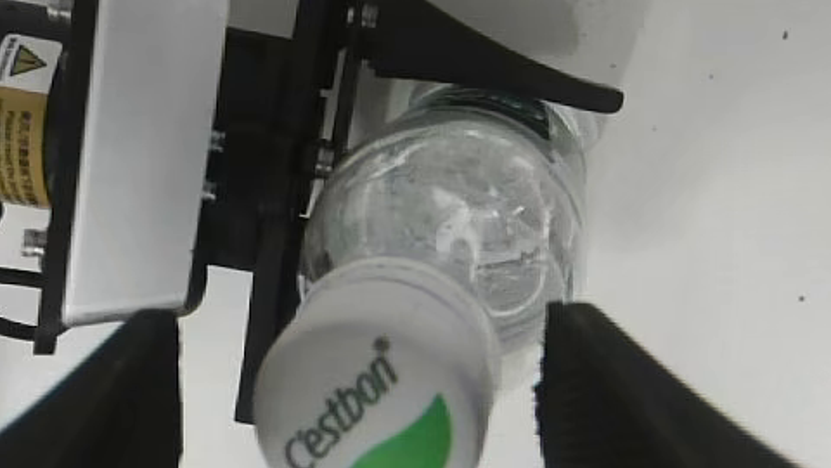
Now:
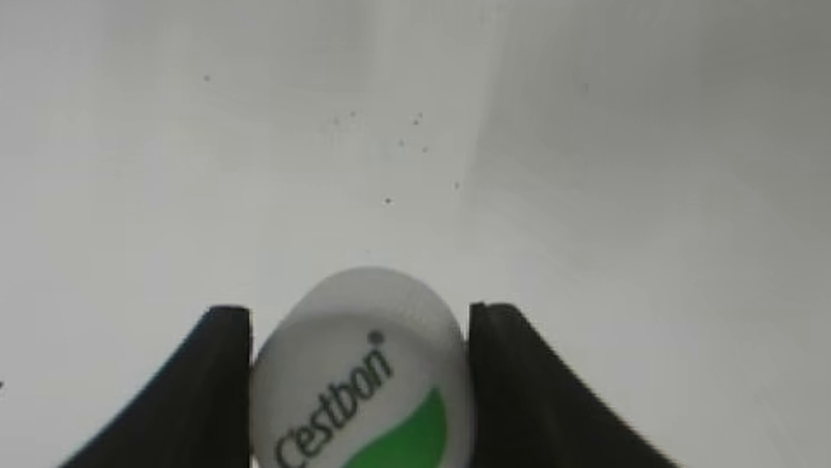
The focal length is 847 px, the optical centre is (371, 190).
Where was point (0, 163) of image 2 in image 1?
[814, 222]
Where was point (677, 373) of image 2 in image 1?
out of view
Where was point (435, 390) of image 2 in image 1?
moved
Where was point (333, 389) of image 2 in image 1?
moved
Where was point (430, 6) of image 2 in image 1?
out of view
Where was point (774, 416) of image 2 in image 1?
out of view
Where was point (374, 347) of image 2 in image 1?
moved
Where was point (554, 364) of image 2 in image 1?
on the gripper
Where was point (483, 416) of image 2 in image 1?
on the gripper
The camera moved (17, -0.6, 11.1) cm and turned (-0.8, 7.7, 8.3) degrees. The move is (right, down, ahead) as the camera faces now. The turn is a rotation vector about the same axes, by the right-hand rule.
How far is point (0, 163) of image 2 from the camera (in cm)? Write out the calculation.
Match in image 1: (814, 222)
Lens distortion: small
With the camera's turn undone = (814, 222) rotated by (0.8, -7.7, -8.3) degrees = (677, 156)
Shift in x = 677 − 0 = 677 px
Pixels from centre = 677 − 371 = 306 px
Depth = (focal length × move right − pixels from centre × move ahead) ÷ shift = (847 × 17 − 306 × 11.1) ÷ 677 = (14399 − 3396.6) ÷ 677 = 11002.4 ÷ 677 = 16.3 cm
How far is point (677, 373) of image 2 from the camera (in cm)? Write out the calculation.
Match in image 1: out of view, so can't triangulate
Estimated depth ≈ 16.6 cm
